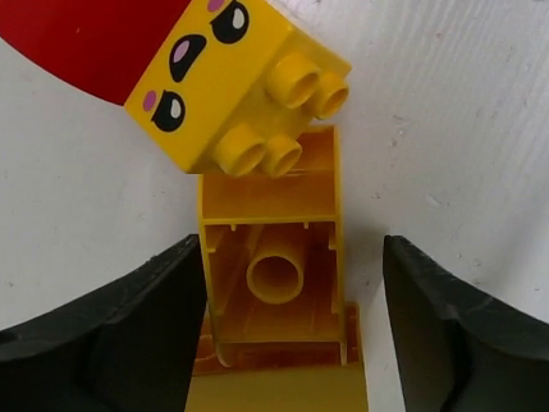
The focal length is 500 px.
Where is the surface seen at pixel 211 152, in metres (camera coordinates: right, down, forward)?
(-0.011, -0.010, 0.092)

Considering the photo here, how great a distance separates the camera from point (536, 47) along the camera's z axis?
5.03 inches

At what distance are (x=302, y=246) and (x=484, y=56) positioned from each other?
7.1 centimetres

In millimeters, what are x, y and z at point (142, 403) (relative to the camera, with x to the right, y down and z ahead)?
(-25, 38, 99)

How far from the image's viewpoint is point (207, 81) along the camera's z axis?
87mm

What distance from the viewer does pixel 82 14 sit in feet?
0.278

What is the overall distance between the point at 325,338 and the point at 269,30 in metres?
0.075

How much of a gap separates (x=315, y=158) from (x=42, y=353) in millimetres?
71

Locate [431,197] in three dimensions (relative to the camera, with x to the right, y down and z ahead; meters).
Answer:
(0.047, -0.002, 0.145)

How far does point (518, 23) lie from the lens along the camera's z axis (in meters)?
0.126

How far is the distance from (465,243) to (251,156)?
8.6 cm

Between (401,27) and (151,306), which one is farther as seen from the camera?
(401,27)

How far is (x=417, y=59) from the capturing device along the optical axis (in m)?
0.133

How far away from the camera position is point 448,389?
7.7cm

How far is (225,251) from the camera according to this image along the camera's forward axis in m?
0.123

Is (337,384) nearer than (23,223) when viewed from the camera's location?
Yes

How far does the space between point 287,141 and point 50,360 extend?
0.056 meters

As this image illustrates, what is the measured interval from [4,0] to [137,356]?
0.223ft

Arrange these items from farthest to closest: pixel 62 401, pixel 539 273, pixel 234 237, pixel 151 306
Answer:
pixel 539 273 → pixel 234 237 → pixel 151 306 → pixel 62 401

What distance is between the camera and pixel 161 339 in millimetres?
110

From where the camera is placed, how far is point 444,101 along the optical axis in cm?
13.5

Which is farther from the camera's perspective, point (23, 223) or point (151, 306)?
point (23, 223)

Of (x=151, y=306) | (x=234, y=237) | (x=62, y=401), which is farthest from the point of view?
(x=234, y=237)
